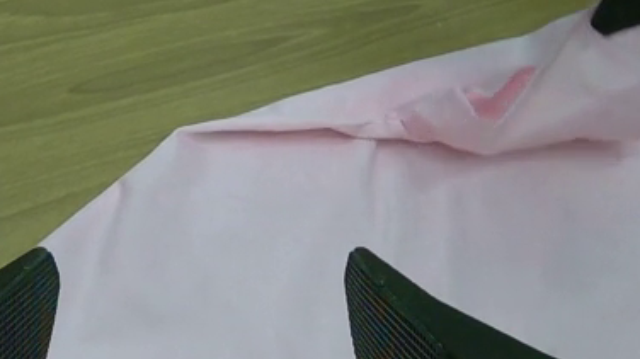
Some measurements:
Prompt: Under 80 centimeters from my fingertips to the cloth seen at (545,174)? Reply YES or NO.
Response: YES

